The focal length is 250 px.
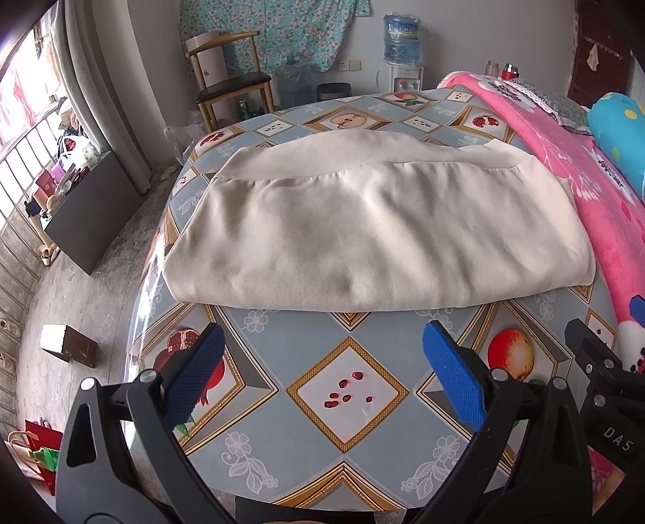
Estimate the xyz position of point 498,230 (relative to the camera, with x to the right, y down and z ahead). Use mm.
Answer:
(182, -27, 211)

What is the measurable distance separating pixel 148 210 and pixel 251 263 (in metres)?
1.31

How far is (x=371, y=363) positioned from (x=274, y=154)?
28.8 cm

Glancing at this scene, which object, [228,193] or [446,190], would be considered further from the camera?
[228,193]

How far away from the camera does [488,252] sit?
0.19 meters

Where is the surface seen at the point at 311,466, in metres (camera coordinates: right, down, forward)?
(-0.010, 0.151, 0.131)

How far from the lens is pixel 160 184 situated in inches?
48.97

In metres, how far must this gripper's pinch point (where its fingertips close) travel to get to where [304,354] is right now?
0.07

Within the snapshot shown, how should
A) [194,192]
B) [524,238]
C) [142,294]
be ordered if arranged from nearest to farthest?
[524,238]
[142,294]
[194,192]

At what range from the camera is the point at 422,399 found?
6.06 inches

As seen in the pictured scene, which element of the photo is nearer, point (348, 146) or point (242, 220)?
point (242, 220)

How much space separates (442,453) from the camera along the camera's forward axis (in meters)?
0.12

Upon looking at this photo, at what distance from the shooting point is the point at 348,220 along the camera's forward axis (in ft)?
0.77

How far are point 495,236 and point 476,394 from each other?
202 mm

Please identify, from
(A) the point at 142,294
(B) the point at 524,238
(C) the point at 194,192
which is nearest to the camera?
(B) the point at 524,238

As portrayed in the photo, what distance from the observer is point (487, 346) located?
0.17 meters

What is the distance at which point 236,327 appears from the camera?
20.6cm

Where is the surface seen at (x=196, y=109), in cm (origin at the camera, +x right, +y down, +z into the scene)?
(-92.1, -106.2, 138.5)

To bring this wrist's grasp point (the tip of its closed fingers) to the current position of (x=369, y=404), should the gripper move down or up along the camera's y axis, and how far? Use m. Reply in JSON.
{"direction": "down", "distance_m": 0.075}

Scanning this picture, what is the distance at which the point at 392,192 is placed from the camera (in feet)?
0.78

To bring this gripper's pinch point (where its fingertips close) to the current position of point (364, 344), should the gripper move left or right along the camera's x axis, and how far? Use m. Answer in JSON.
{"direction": "right", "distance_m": 0.032}

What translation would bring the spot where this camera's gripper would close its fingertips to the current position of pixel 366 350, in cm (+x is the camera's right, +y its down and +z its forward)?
(3.4, 3.9, 5.4)

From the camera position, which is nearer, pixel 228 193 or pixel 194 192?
pixel 228 193

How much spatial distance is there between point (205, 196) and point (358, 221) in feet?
0.61

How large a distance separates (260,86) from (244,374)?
130.0 centimetres

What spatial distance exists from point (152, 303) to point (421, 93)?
72.1cm

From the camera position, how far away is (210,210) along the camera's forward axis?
0.852 feet
